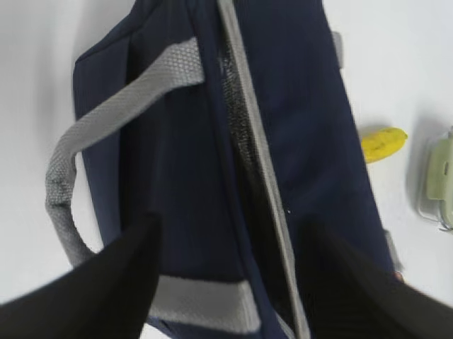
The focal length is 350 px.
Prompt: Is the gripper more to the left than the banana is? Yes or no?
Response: yes

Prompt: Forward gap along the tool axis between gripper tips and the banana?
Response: 33.5 cm

